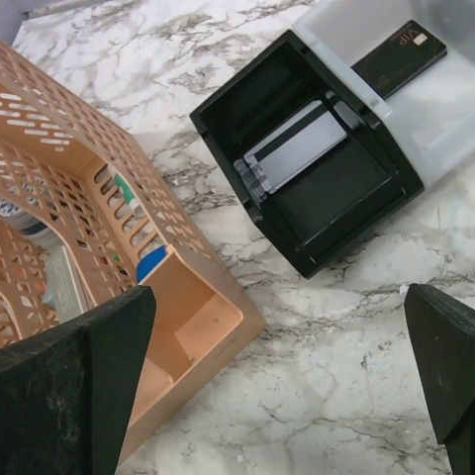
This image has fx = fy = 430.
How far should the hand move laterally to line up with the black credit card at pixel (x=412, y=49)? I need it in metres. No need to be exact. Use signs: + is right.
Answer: 0.12
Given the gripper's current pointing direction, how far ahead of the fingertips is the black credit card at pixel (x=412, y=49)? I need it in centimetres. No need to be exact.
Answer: 32
